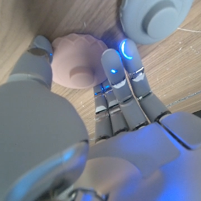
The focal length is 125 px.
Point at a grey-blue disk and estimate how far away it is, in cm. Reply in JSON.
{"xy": [157, 20], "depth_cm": 9.6}
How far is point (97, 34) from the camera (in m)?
0.123
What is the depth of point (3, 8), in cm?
9.1
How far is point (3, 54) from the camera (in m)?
0.121
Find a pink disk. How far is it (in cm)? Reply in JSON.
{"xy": [76, 66], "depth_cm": 12.3}
